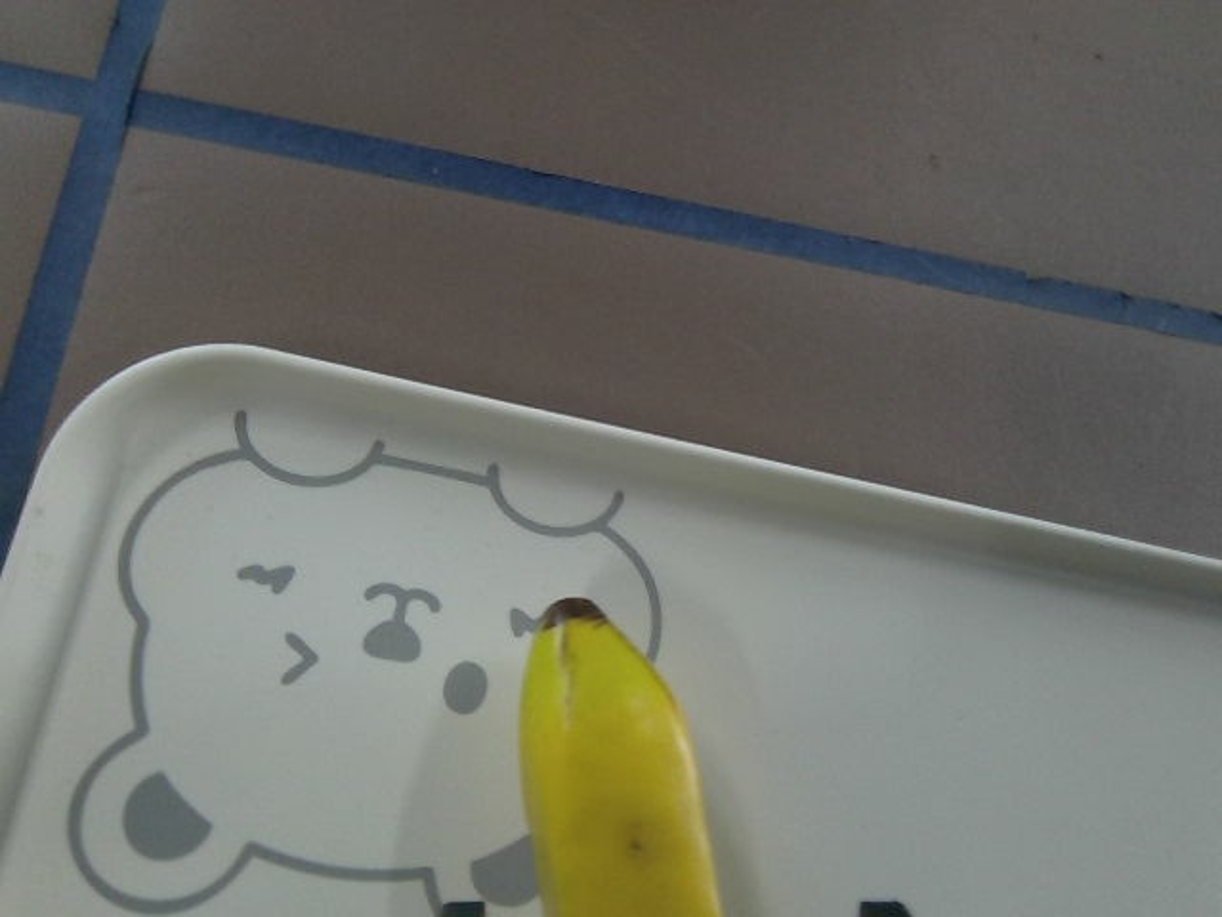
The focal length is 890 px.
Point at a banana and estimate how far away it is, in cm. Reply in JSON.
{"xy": [604, 746], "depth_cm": 15.2}
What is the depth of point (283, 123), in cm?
21.0
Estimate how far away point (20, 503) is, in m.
0.181
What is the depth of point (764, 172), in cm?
23.2
